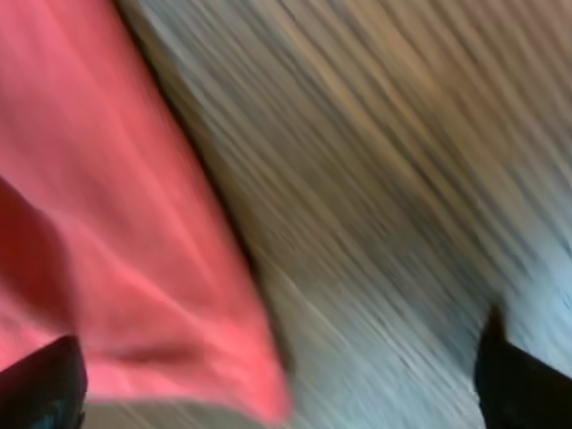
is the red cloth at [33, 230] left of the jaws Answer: yes
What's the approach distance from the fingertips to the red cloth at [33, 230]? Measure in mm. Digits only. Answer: 14
